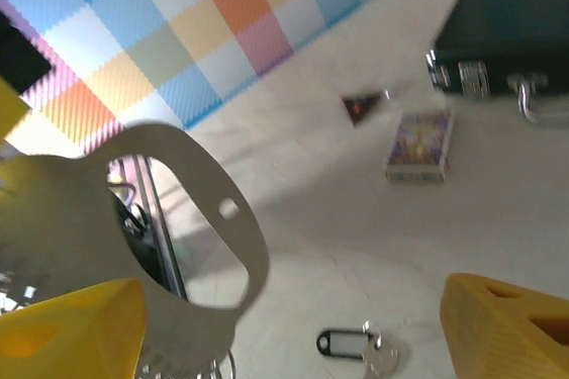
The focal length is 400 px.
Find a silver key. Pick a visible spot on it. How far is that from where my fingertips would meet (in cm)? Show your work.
Where the fingertips would meet: pixel (291, 298), depth ~ 9.3 cm
Silver key: pixel (381, 357), depth ~ 29.7 cm
Ahead = object depth - fingertip depth = 29.7 - 9.3 = 20.4 cm
Right of the fingertips ~ 7.1 cm
Down from the fingertips ~ 12.2 cm
Straight-line distance = sqrt(ahead**2 + right**2 + down**2) = sqrt(20.4**2 + 7.1**2 + 12.2**2) = 24.8 cm
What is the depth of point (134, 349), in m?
0.09
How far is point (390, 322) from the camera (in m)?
0.31
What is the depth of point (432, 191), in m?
0.38
